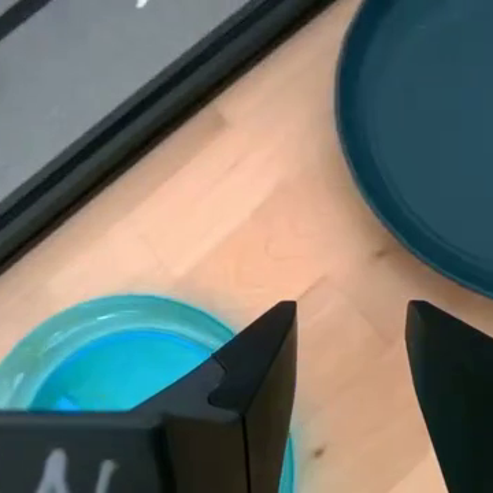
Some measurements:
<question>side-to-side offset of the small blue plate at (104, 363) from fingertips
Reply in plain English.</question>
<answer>The TCP must translate sideways to align with the small blue plate at (104, 363), by 11.2 centimeters to the left.</answer>
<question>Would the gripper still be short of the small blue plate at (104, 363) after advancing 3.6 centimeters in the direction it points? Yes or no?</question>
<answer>yes</answer>
